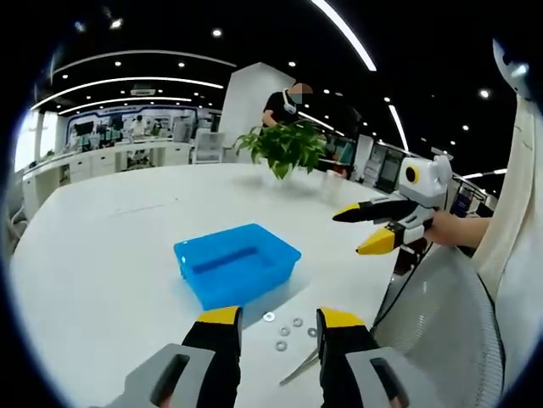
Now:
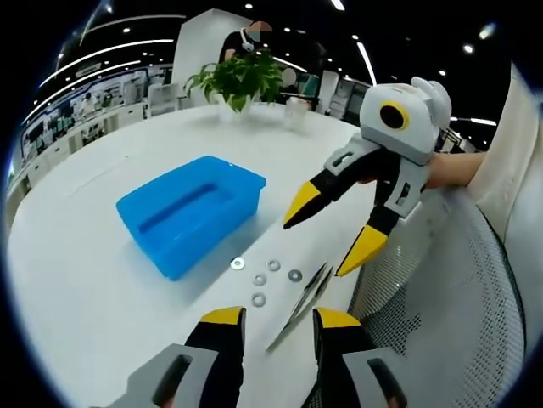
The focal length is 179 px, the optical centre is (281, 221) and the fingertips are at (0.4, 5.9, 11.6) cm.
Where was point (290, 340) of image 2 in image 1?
[300, 379]
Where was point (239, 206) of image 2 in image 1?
[276, 272]
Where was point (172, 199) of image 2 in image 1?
[221, 254]
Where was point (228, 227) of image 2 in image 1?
[265, 287]
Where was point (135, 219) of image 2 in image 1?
[189, 263]
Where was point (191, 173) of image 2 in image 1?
[239, 236]
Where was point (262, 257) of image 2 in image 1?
[289, 314]
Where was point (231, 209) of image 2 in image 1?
[269, 273]
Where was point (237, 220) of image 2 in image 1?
[273, 283]
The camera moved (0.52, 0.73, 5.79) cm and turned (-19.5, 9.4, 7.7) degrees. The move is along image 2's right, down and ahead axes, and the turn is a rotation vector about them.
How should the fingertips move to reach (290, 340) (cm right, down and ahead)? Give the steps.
In image 1: (300, 379)
Lens distortion: too large to triangulate
Depth ≈ 14.0 cm
Right of the camera ≈ 0.8 cm
Down from the camera ≈ 11.0 cm
From the fingertips = (right, down, depth) − fingertips = (0.8, 11.0, 14.0) − (0.4, 5.9, 11.6) = (0.4, 5.1, 2.4) cm
Between the fingers? no
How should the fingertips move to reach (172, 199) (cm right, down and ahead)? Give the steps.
In image 1: (221, 254)
Lens distortion: too large to triangulate
Depth ≈ 22.6 cm
Right of the camera ≈ -16.0 cm
Down from the camera ≈ -3.2 cm
From the fingertips = (right, down, depth) − fingertips = (-16.0, -3.2, 22.6) − (0.4, 5.9, 11.6) = (-16.4, -9.1, 11.0) cm
Between the fingers? no
